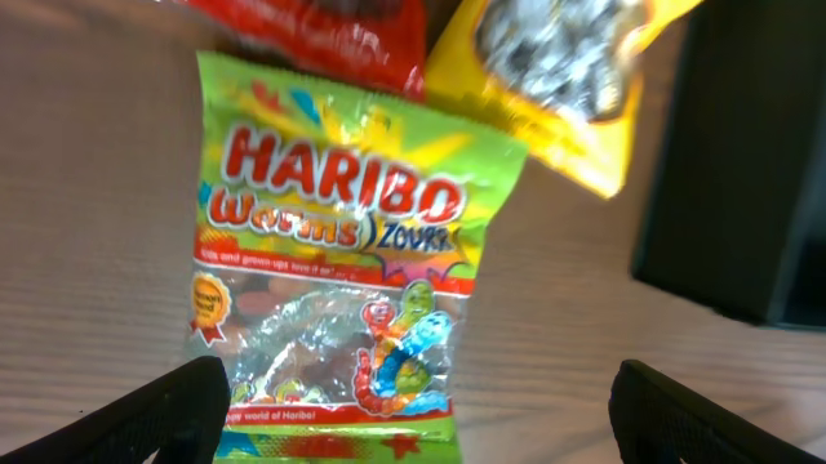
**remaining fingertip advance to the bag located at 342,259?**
3.8 in

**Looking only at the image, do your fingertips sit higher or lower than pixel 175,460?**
higher

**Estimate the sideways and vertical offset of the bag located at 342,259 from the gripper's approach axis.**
left: 1.3 in, then down: 0.9 in

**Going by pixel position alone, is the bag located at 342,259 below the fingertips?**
no

